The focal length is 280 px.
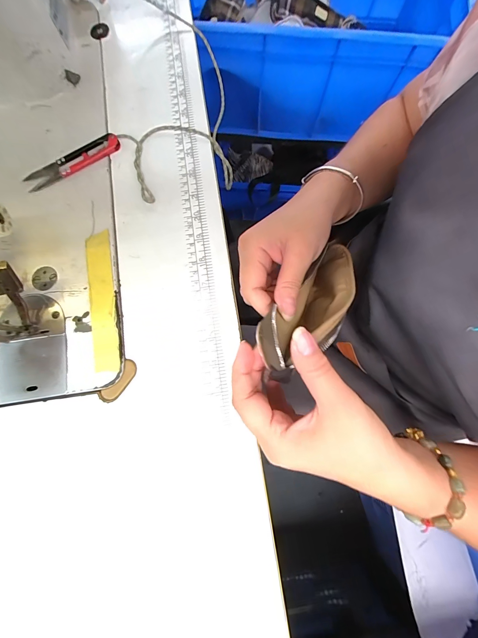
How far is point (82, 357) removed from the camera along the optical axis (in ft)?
0.881

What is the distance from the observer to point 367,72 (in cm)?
46.2

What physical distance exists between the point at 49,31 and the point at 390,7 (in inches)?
28.08

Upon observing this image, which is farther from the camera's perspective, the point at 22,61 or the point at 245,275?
the point at 22,61

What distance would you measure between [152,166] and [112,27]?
7.78 inches

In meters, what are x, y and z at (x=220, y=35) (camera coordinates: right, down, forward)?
(-0.028, -0.420, 0.418)

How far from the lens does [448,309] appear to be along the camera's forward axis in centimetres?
20.6

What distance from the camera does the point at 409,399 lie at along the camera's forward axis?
0.333 m

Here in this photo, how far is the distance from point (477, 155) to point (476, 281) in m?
0.083

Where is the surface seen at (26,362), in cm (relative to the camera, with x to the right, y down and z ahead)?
(-20.1, 4.1, 26.8)

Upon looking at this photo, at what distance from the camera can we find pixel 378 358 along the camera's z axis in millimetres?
323

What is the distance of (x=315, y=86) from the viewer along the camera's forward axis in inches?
19.38

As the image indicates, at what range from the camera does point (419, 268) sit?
219 mm

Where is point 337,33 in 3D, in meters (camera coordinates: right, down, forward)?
(0.142, -0.411, 0.407)

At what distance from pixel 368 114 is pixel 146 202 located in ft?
1.603

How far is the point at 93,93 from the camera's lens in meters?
0.327

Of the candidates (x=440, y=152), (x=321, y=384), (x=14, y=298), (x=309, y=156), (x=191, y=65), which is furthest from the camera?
(x=309, y=156)

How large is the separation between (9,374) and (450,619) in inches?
31.76

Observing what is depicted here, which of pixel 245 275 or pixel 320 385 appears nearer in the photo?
pixel 320 385

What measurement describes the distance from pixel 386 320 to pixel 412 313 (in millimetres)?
48

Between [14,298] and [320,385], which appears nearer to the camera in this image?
[320,385]

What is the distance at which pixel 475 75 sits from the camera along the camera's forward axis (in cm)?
19.0

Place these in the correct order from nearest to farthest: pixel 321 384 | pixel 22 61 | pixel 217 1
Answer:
pixel 321 384 < pixel 22 61 < pixel 217 1
